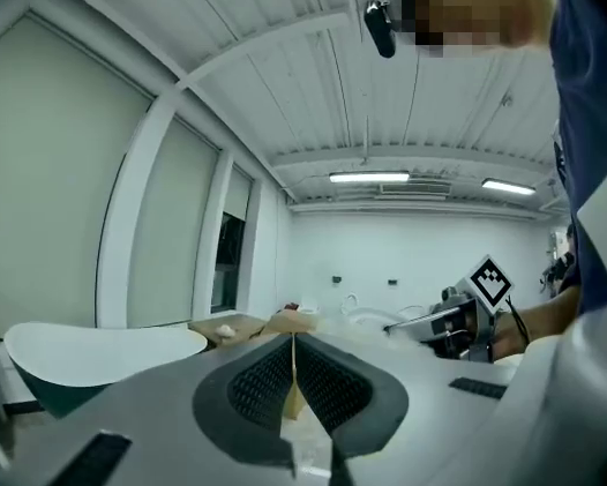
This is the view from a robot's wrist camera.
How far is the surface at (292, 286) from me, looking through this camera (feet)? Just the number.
12.1
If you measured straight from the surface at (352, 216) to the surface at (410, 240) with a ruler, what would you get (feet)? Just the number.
4.2
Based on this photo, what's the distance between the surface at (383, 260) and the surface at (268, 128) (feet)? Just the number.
9.9
